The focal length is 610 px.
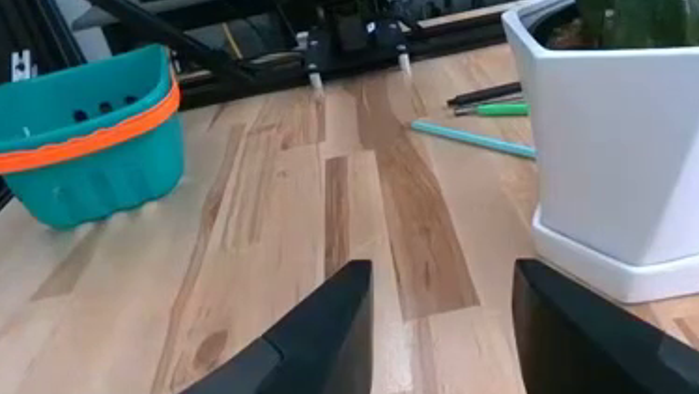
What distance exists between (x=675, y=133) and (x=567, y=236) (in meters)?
0.094

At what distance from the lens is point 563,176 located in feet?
0.989

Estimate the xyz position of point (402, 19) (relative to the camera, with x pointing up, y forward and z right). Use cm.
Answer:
(21.3, 72.1, 6.5)

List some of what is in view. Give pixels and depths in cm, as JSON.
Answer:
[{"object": "pot", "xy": [681, 124], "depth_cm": 24.5}]

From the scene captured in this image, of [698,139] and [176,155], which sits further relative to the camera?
[176,155]

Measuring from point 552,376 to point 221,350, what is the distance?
0.959ft

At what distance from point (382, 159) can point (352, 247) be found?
0.404 ft

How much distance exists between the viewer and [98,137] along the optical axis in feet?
1.520

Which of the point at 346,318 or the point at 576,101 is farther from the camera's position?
the point at 576,101

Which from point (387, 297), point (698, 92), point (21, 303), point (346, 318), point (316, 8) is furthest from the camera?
point (316, 8)

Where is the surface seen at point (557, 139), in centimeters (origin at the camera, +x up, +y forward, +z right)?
(2.8, 28.6, 10.1)

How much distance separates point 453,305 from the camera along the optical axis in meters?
0.340

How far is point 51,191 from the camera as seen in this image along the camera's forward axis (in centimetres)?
49.4

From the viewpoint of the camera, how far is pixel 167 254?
45.6 centimetres

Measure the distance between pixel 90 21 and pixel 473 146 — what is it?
0.503m

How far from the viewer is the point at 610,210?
0.292 metres

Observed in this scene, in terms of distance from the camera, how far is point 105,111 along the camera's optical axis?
67.4 cm

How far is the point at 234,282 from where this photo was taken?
1.333 feet
